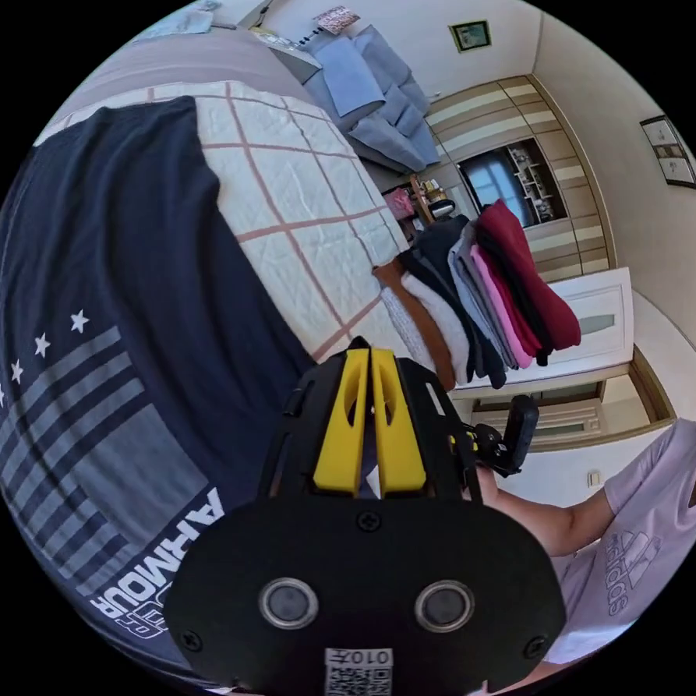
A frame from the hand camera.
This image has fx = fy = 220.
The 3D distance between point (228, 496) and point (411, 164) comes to 350.2 centimetres.
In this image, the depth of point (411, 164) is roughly 226.8 centimetres.
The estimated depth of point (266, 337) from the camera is 24.2 centimetres.
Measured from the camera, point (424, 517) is 4.4 centimetres away.
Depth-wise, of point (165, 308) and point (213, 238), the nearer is point (165, 308).
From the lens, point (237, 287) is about 22.8 centimetres away.
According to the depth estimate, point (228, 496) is 17.1 centimetres from the camera.
